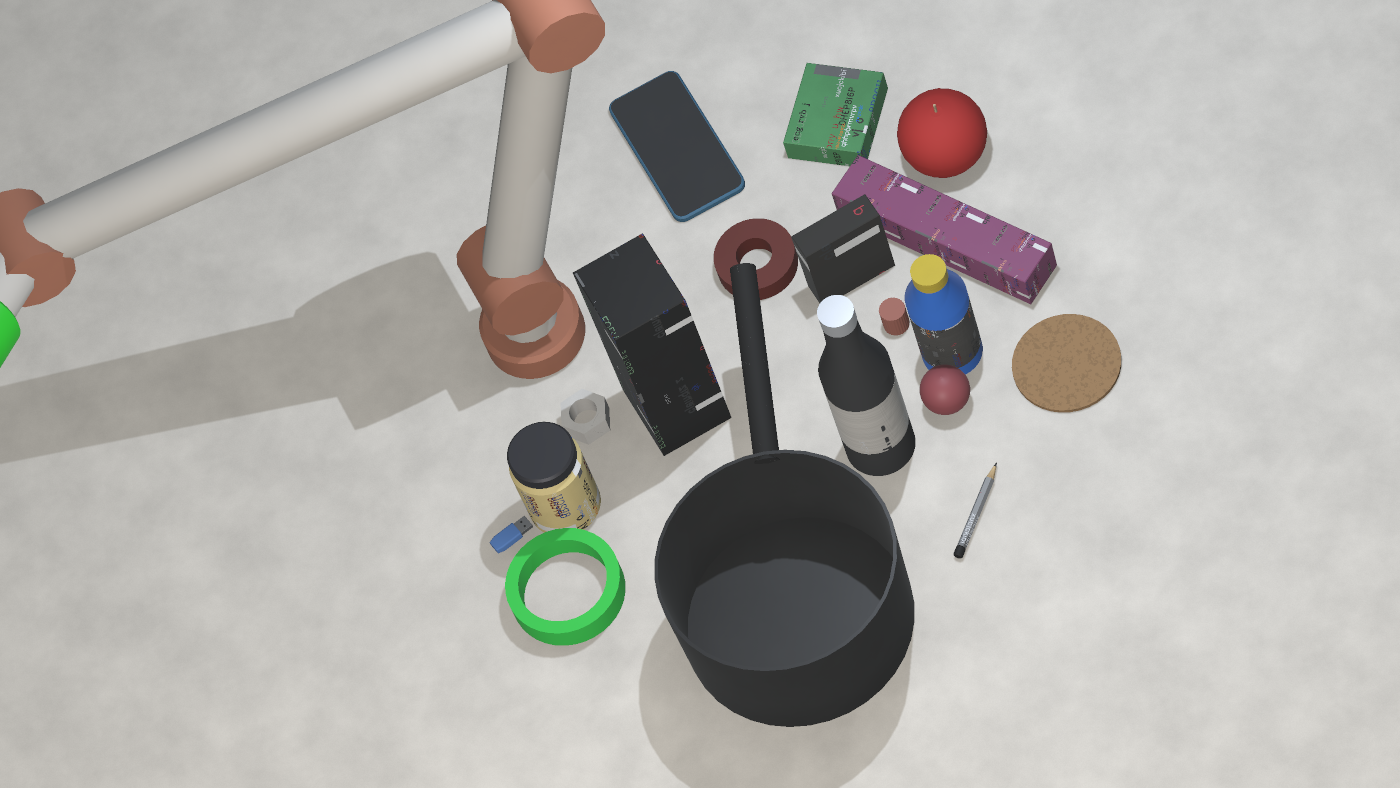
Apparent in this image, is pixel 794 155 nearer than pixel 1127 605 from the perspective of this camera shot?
No

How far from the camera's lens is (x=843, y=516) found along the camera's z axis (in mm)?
3968

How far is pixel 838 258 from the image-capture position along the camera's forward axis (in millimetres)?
4039

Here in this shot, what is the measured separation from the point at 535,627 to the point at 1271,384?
2.123ft

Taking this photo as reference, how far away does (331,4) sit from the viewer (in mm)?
4340

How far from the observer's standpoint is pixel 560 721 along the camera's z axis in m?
3.946

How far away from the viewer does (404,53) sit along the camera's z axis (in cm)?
379.7

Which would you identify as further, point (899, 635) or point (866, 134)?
point (866, 134)

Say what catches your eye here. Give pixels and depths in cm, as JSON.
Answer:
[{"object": "pot", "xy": [783, 568], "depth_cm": 397.0}, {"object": "box", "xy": [843, 249], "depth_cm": 403.2}]

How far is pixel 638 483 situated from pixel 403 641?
24.0 centimetres

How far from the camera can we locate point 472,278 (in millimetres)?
4026

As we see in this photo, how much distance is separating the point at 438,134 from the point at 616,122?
16.5 centimetres

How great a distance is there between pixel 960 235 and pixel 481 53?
501 mm

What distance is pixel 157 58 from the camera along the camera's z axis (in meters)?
4.348

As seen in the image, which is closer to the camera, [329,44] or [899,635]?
[899,635]

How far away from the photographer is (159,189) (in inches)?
152.84

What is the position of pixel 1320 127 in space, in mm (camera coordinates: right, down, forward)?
(533, -229, 4078)

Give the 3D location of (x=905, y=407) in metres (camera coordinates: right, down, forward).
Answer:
(0.171, 0.011, 3.962)
